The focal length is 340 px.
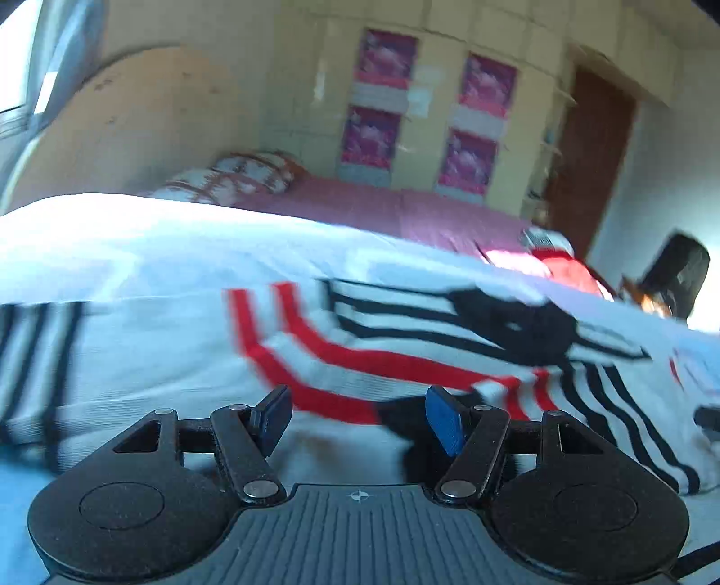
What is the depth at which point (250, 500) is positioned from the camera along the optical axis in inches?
2.30

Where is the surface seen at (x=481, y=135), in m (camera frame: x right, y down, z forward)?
(0.911, -1.342, 2.190)

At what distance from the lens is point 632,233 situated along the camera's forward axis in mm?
2466

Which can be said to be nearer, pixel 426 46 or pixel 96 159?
pixel 96 159

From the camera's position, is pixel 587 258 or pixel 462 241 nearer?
pixel 462 241

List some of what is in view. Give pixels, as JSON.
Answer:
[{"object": "black collar", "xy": [513, 324]}, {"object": "black cuff", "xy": [401, 414]}, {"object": "small white sweater", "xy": [405, 351]}]

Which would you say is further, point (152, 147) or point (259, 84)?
point (259, 84)

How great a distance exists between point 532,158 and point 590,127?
105.5cm

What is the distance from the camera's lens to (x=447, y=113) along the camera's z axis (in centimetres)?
212.4

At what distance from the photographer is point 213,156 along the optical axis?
5.125 feet

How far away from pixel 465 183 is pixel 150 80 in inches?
88.43

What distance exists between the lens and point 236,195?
1.127 m

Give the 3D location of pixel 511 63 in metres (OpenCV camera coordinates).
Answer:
(1.127, -1.857, 1.817)

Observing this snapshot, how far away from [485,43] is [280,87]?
1.574 metres

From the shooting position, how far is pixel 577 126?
2375 mm

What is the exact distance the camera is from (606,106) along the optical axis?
216.6 centimetres

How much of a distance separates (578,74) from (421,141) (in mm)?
1854

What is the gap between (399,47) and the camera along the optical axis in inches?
73.31
